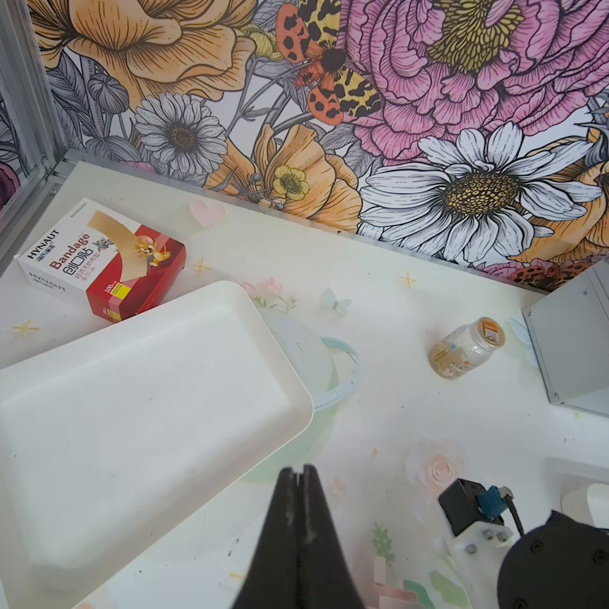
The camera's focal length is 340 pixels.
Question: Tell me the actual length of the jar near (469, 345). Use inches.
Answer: 4.0 in.

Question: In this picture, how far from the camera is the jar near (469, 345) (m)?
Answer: 0.433 m.

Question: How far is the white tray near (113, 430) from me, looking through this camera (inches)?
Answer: 13.1 in.

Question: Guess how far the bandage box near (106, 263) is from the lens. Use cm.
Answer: 37.5 cm.

